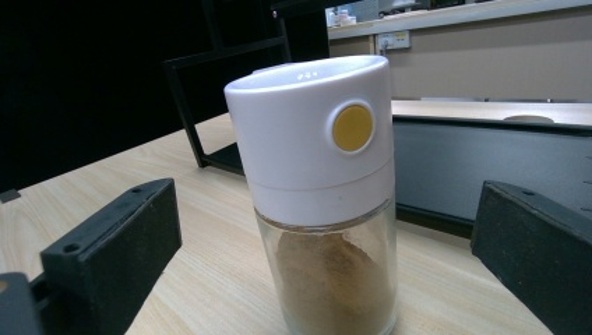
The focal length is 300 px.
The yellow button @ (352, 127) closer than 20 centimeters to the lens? Yes
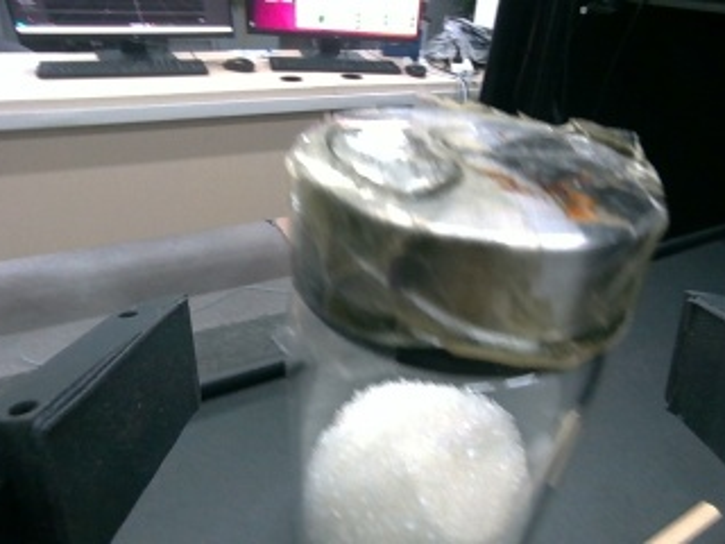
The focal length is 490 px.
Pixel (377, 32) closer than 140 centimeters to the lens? No
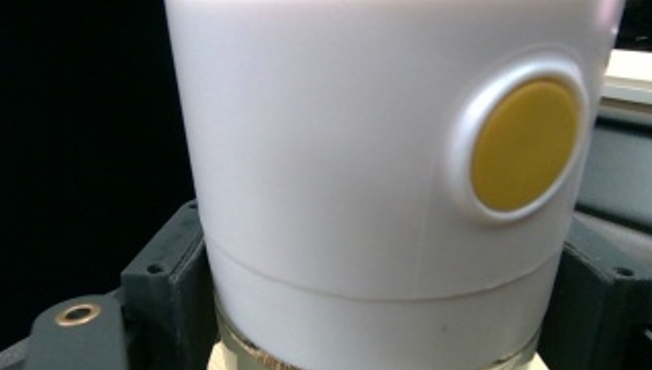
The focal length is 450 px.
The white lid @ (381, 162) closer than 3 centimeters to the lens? No
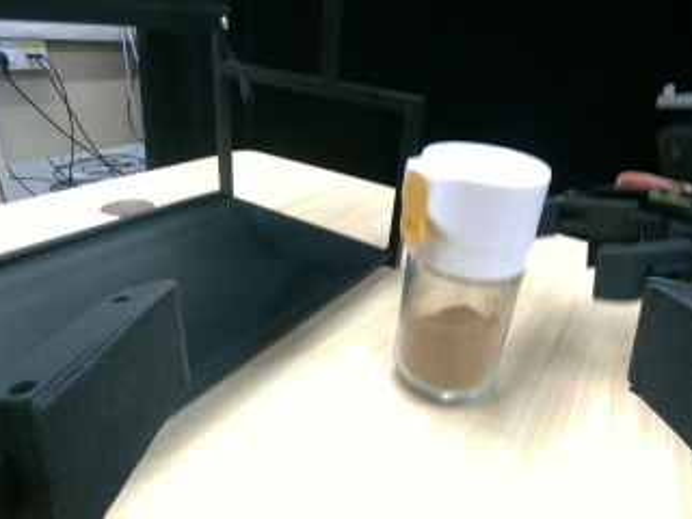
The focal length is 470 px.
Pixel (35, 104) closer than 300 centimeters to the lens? Yes
